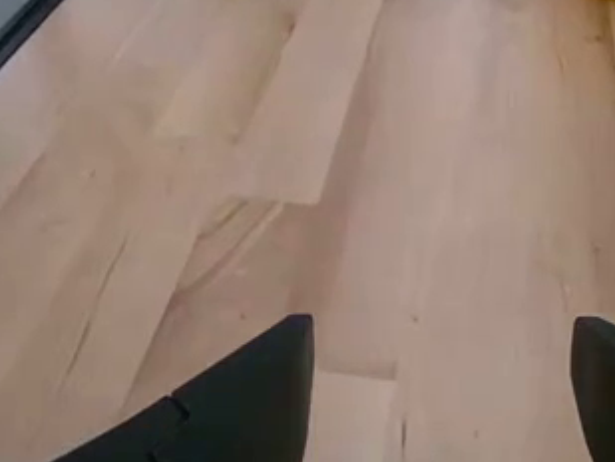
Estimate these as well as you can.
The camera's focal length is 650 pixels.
For the log: distance between the point at 162,279 and the point at 200,188 (inches)? 2.0
Need depth of the point at 162,279 from the camera. I need it in inches. 10.5
I'm checking: the point at 612,76 further than 10 in from the camera? Answer yes or no. yes
Work out whether the point at 200,188 or the point at 596,255 is the more distant one. point at 200,188
How far is the point at 140,253 from me, looking through this camera (inches)? 10.9
Find the depth of the point at 389,66. I need it in inches. 13.7
Is it more than 18 in from the camera to the point at 409,182? Answer yes or no. no
